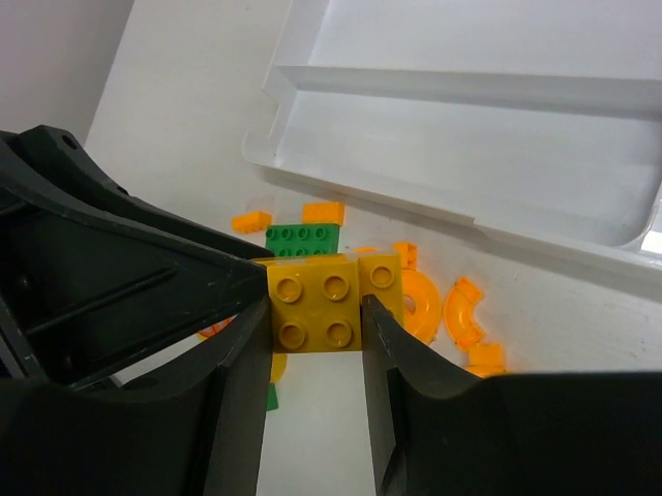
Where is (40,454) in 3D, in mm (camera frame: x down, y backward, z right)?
(18, -35, -25)

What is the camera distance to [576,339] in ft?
0.678

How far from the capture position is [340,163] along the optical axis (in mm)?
304

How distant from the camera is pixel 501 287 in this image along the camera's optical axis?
231mm

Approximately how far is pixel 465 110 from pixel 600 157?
82 mm

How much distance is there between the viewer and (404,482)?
0.072m

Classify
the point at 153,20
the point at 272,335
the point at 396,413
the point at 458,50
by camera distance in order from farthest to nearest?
the point at 153,20 > the point at 458,50 > the point at 272,335 > the point at 396,413

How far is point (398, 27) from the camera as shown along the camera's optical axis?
0.965ft

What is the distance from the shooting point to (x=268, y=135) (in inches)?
13.15

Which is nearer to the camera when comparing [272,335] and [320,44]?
[272,335]

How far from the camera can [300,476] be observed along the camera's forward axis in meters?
0.284

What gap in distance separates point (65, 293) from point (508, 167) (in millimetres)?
225

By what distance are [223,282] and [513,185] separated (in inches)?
6.79

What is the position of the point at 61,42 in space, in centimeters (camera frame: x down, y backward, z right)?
(-28.8, -56.0, -37.6)

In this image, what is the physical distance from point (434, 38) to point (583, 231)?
16.2 cm

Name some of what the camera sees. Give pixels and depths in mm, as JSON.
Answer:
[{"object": "green plate", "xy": [300, 240], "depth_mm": 305}]

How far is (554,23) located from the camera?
233mm

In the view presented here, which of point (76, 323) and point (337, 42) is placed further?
point (337, 42)
